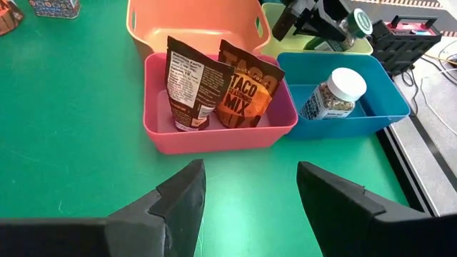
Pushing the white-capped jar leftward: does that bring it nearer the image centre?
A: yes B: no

A: yes

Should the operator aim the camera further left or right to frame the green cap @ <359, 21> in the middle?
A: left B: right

B: right

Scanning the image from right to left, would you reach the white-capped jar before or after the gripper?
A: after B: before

B: before

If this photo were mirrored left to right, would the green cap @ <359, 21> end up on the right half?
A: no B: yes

A: no

